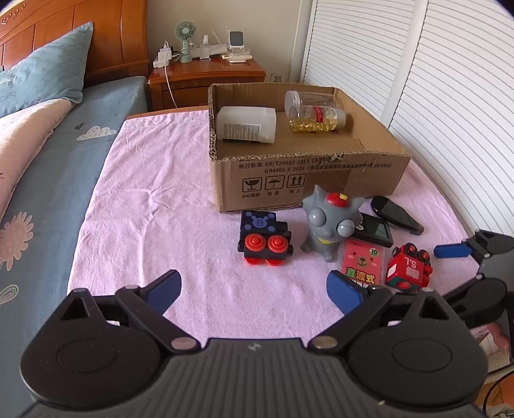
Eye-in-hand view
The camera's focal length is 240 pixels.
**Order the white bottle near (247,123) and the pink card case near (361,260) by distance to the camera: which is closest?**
the pink card case

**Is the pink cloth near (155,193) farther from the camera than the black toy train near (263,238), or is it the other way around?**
the pink cloth

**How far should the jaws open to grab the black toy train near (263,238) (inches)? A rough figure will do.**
approx. 2 inches

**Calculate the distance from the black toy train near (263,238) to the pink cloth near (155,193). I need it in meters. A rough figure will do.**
approx. 0.16 meters

